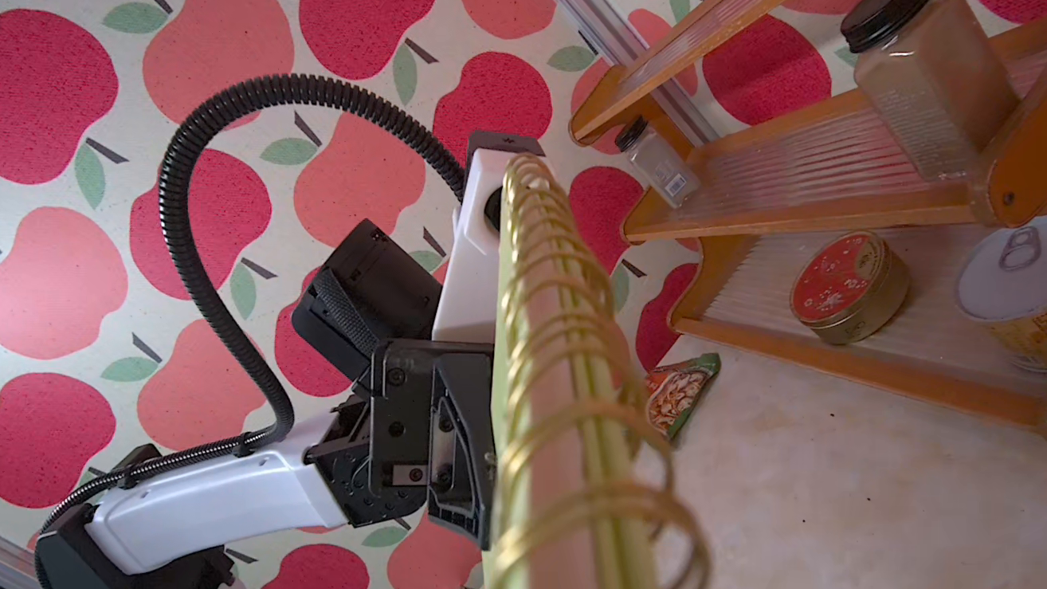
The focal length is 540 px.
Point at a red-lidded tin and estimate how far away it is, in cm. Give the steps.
Pixel: (853, 280)
Edges: (815, 254), (885, 323)
Span in pixels = √((885 - 815)² + (323 - 254)²) = 98 px
Actual span ≈ 9.9 cm
Distance from the camera = focal length × actual span / span in pixels = 540 × 9.9 / 98 = 54.6 cm
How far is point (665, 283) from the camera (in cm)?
84.8
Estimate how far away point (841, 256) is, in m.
0.528
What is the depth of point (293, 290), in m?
0.730
